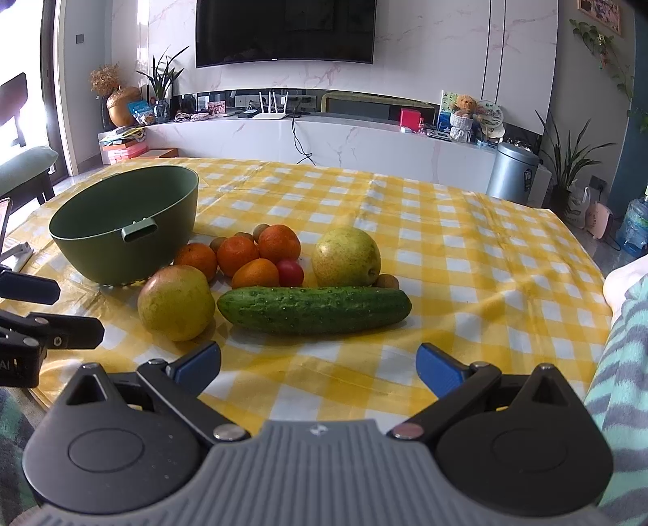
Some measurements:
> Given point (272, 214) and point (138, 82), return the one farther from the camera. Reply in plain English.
My answer is point (138, 82).
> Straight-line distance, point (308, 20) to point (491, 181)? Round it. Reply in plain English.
I get 1.5 m.
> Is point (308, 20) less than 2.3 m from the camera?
yep
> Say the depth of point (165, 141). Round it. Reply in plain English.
1.9 m from the camera.
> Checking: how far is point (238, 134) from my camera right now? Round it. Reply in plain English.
I'd say 1.8 m.
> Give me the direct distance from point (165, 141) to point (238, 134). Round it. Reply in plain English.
roughly 0.6 m
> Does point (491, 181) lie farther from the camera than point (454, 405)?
yep
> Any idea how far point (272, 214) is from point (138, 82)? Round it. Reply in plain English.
About 2.5 m.
